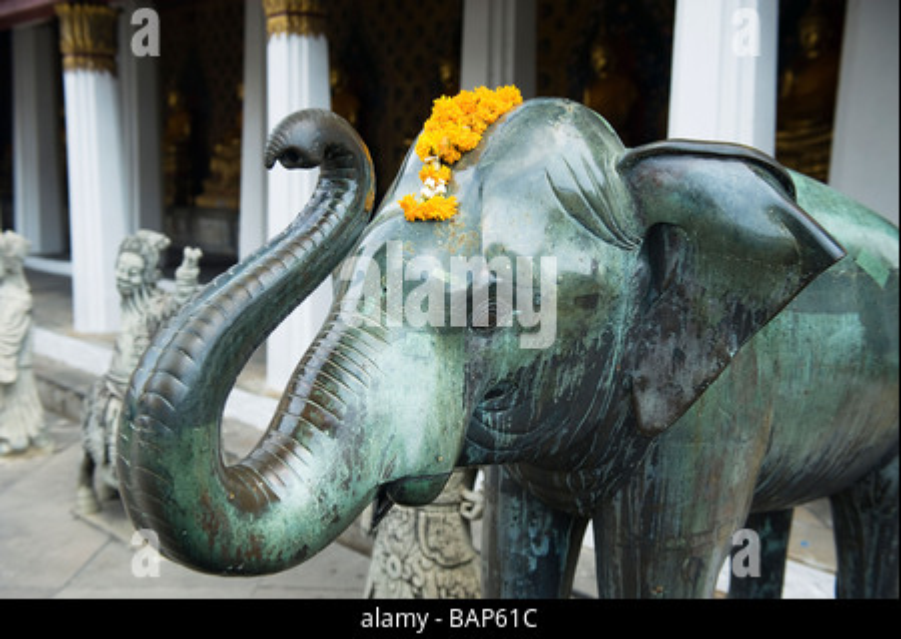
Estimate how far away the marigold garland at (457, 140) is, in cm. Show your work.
Edges: (486, 86), (407, 221)
Real span: about 23.2 cm
Apparent span = sqrt((486 - 407)^2 + (221 - 86)^2) = 156 px
Focal length: about 850 px
Distance from the camera = focal length * real span / apparent span = 850 * 23.2 / 156 = 126.4 cm
